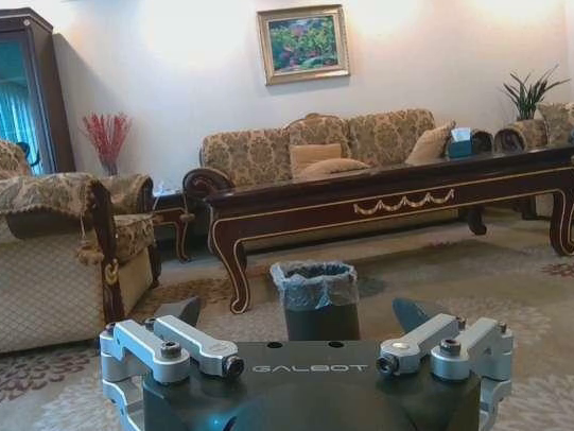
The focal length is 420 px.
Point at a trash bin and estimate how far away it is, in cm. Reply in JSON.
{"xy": [318, 291], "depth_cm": 113.6}
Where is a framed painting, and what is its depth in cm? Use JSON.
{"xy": [305, 45], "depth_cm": 384.2}
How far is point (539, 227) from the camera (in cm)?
259.6
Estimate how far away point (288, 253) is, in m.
2.88
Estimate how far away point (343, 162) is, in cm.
307.0
